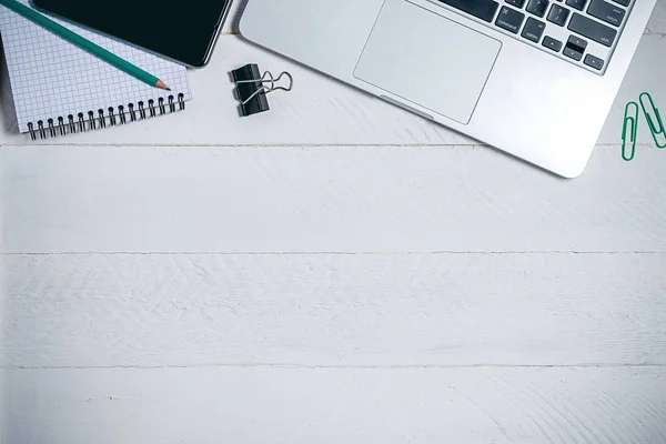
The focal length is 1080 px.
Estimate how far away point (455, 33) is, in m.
0.912
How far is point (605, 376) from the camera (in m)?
0.949
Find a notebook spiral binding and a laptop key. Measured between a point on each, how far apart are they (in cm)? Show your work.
Notebook spiral binding: pixel (102, 118), depth: about 93.4 cm
Laptop key: pixel (593, 30), depth: about 88.9 cm
Difference in the image plane: about 41.9 cm
Depth difference = 93.4 - 88.9 = 4.5 cm
Total distance = sqrt(difference in the image plane^2 + depth difference^2) = sqrt(41.9^2 + 4.5^2) = 42.1 cm
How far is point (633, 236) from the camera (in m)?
0.945
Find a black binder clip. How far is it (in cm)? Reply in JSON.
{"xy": [256, 88], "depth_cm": 93.0}
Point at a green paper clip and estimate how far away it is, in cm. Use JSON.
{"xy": [633, 133], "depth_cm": 93.8}
